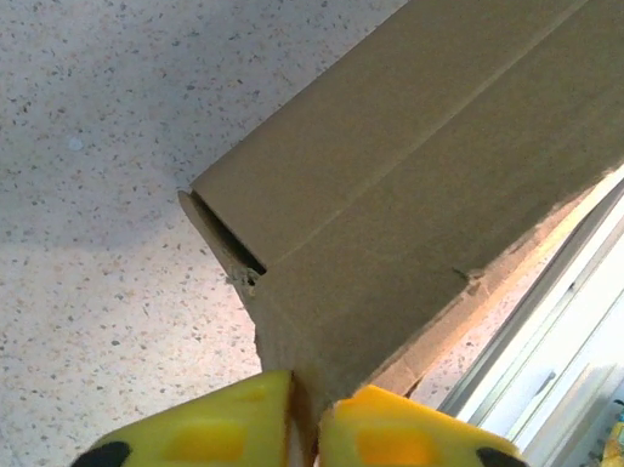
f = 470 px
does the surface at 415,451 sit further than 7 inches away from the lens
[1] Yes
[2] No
2
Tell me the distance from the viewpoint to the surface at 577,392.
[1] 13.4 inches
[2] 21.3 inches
1
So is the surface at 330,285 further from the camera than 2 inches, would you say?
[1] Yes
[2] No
1
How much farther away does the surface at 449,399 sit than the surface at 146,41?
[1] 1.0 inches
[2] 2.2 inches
2
